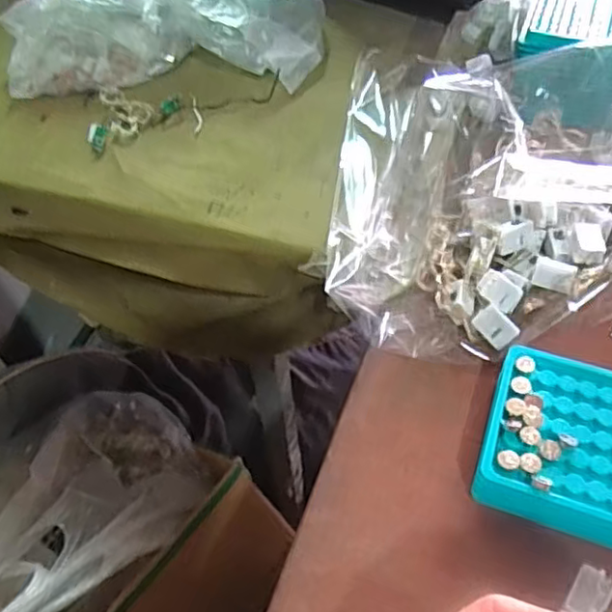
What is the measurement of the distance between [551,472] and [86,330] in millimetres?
1162

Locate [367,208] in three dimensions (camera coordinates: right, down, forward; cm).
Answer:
(4.4, -7.0, 46.6)

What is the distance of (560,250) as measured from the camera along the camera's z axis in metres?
0.465

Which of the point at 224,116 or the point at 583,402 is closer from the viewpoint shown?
the point at 583,402

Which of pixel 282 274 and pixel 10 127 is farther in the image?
pixel 10 127

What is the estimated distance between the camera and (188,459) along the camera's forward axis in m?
0.714

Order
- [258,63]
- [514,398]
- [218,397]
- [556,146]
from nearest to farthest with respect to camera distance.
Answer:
[514,398], [556,146], [258,63], [218,397]

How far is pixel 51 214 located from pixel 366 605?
0.384 metres

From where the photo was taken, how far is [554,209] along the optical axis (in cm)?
45.7

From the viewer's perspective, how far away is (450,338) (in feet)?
1.458

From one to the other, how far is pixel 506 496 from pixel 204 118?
0.396 m

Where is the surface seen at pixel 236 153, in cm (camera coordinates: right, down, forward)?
(-5.8, -12.6, 53.2)

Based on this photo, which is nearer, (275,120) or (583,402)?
(583,402)

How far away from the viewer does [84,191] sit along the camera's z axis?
516 mm

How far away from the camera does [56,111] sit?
1.964 ft

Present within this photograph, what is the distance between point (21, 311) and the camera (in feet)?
3.815

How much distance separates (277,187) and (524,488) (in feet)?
0.924

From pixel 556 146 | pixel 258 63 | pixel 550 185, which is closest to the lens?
pixel 550 185

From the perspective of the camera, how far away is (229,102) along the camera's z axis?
57.2 centimetres

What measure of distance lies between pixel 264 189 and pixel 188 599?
1.251 ft

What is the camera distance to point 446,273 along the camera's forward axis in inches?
17.83

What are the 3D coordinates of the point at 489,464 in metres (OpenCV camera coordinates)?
(0.101, 0.087, 0.353)

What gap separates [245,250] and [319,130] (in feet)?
0.471
